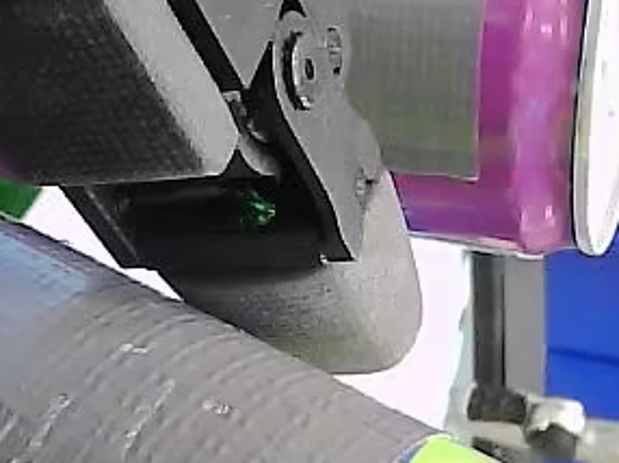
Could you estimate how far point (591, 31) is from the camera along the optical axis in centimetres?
18.9

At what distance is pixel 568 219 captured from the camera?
0.200m

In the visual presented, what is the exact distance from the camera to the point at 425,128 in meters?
0.197

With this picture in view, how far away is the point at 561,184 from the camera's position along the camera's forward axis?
7.67 inches

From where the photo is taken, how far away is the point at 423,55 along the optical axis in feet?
0.634

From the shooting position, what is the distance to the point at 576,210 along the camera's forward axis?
0.195m
